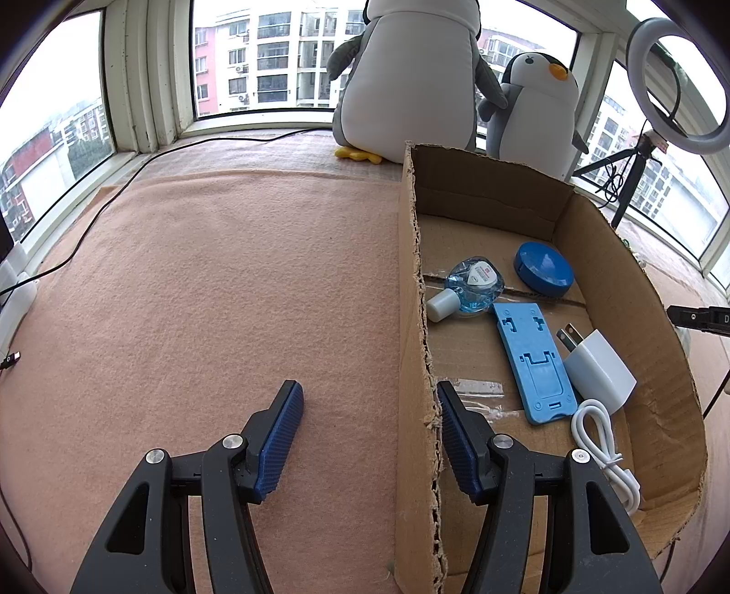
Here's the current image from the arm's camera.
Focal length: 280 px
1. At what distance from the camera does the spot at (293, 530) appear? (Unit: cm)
8.7 centimetres
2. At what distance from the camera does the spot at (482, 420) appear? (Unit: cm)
8.7 centimetres
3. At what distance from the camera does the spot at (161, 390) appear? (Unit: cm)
11.3 centimetres
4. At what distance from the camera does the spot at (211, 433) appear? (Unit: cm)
10.6 centimetres
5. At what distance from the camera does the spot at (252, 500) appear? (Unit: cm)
6.2 centimetres
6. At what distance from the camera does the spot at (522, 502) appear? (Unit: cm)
4.9 centimetres
